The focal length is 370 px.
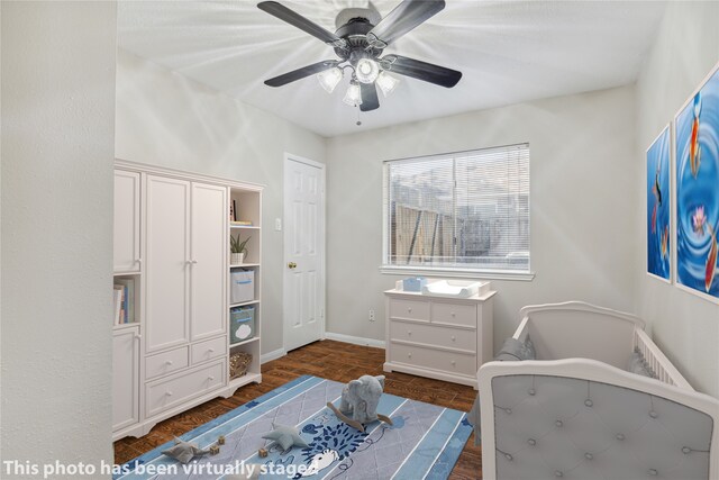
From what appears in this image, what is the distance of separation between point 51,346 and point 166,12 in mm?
2075

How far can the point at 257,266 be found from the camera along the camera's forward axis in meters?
3.15

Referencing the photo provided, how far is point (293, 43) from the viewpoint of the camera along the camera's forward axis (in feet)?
7.76

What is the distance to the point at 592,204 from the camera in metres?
3.10

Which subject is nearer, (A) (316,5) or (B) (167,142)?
(A) (316,5)

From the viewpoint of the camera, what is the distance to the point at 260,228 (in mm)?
3160

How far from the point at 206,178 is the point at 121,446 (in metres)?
1.75

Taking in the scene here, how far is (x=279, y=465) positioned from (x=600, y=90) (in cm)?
360

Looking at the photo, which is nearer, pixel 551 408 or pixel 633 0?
pixel 551 408

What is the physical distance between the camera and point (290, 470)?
6.38 ft

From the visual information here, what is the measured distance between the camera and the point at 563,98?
10.5 feet

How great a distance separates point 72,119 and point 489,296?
10.2 feet

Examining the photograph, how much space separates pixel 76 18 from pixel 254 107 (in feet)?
9.92

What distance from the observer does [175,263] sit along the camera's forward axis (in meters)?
2.50

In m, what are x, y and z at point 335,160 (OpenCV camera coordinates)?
(-0.29, -0.96, 4.44)

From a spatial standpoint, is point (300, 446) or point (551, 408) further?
point (300, 446)

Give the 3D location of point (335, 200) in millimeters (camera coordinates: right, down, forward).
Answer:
(-289, -471, 4434)

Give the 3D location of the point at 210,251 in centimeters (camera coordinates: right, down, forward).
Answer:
(-110, 8, 273)

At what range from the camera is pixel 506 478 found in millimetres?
1288

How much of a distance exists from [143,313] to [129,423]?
25.8 inches

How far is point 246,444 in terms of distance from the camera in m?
2.18

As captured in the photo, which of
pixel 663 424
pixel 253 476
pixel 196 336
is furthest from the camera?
pixel 196 336

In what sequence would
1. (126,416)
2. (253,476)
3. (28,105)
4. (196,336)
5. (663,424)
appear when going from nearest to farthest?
(28,105) < (663,424) < (253,476) < (126,416) < (196,336)
